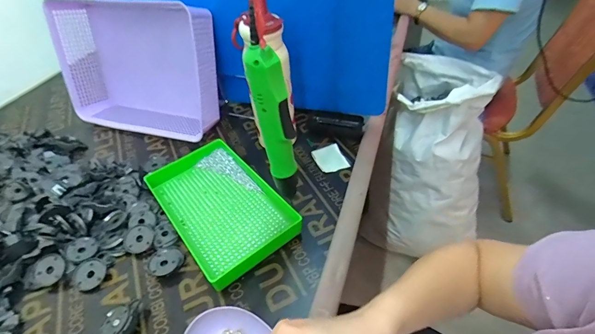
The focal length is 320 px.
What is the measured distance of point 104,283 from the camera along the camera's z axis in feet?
1.461

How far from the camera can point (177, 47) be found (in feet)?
2.238

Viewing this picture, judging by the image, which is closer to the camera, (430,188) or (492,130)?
(430,188)

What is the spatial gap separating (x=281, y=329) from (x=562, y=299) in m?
0.226

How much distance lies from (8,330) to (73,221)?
14.9cm

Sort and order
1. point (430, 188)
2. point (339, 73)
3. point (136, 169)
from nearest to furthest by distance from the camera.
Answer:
point (136, 169) < point (339, 73) < point (430, 188)

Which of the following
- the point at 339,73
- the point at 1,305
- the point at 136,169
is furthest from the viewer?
the point at 339,73

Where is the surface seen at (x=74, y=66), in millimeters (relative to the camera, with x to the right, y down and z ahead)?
(-460, -209, 668)

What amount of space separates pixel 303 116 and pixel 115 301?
46.4 cm

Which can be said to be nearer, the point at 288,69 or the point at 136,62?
the point at 288,69

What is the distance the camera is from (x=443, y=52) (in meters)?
1.075

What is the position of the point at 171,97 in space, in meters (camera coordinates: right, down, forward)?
(-0.272, -0.149, 0.695)

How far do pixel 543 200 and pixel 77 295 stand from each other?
142.7 centimetres

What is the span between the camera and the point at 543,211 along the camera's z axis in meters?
1.179

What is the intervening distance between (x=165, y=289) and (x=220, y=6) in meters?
0.478

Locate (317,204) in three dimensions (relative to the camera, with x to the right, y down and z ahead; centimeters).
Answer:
(3.3, 6.1, 52.1)

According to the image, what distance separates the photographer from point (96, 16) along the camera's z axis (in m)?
0.670

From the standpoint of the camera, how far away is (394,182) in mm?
968

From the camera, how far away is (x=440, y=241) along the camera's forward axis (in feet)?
3.259

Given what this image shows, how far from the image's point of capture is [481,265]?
1.202ft

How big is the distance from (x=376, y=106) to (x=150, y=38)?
1.626ft

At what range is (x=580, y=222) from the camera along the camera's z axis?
114.5 cm

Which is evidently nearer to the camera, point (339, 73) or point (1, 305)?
point (1, 305)
